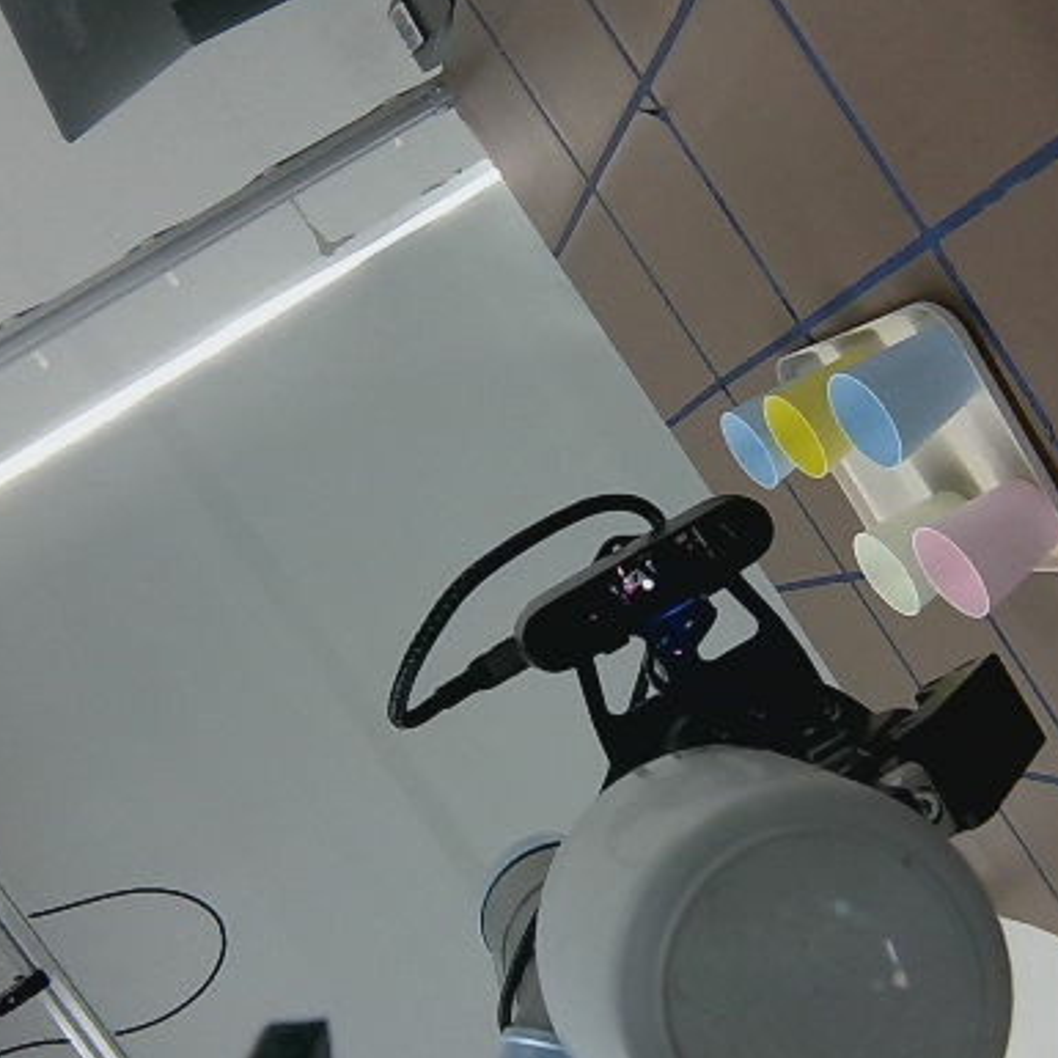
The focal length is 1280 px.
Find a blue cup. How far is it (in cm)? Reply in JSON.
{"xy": [746, 432], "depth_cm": 108.9}
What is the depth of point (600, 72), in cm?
112.4
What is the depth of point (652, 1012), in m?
0.177
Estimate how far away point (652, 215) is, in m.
1.209
